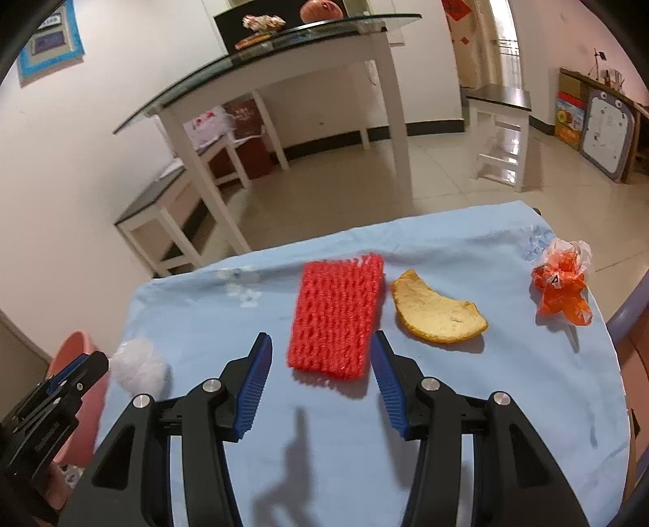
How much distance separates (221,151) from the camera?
1536 mm

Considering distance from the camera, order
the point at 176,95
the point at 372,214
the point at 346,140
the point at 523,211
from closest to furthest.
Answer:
the point at 523,211 < the point at 176,95 < the point at 372,214 < the point at 346,140

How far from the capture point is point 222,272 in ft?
0.809

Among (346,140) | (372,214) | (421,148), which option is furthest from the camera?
(346,140)

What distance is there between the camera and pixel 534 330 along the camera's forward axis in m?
0.133

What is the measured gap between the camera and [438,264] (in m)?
0.189

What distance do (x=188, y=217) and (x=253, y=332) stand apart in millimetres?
1493

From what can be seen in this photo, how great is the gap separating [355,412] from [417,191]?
3.917 feet

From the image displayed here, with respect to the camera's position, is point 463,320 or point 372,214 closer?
point 463,320

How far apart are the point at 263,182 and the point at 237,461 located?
1.744m

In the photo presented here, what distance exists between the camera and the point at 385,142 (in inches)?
63.37

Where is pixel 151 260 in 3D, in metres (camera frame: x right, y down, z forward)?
(-0.851, -0.070, 1.031)

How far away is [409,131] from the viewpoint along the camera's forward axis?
1.584 meters

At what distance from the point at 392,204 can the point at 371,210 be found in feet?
0.353

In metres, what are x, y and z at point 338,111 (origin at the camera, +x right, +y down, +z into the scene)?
(0.114, -1.167, 1.509)

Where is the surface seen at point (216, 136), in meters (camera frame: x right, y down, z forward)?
(-0.660, -0.859, 1.281)

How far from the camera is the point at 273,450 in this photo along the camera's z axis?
0.454 feet

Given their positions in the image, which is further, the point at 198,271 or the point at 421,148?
the point at 421,148

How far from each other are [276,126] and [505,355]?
189.5 cm

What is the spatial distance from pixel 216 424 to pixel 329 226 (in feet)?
3.612

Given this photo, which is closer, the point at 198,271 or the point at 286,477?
the point at 286,477

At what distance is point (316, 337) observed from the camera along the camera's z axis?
168 mm

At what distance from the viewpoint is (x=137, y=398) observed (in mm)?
62
